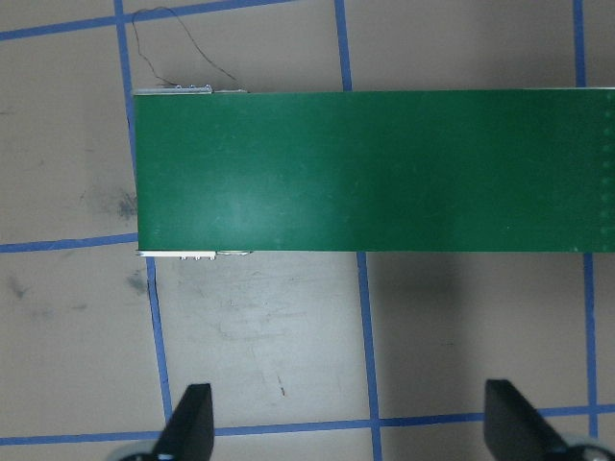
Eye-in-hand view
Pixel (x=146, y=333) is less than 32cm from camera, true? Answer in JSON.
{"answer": false}
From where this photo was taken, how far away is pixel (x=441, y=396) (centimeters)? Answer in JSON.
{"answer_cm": 50.2}
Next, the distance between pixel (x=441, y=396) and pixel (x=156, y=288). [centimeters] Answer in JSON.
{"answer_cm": 34.8}
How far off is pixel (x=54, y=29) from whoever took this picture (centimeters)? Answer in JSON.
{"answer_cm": 49.7}
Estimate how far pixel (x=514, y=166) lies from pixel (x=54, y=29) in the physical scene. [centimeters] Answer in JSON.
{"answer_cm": 51.3}
